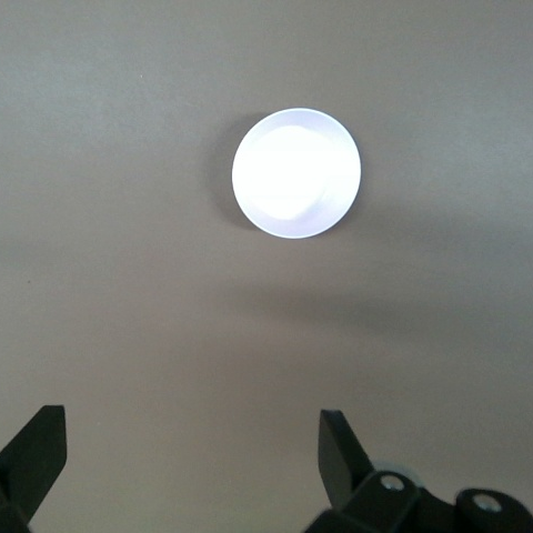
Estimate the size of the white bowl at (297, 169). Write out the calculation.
Actual size ≈ 12.5 cm
Opposite edges: (296, 108), (296, 238)
Size in the image = 238 - 108 = 130 px
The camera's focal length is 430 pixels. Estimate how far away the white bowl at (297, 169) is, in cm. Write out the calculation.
Depth = focal length * actual size / size in the image = 430 * 12.5 / 130 = 41.3 cm
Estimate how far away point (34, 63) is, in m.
0.43
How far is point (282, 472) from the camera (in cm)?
53.1
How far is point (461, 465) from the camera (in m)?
0.52
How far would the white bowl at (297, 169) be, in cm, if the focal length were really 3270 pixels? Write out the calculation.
Depth = focal length * actual size / size in the image = 3270 * 12.5 / 130 = 314.4 cm
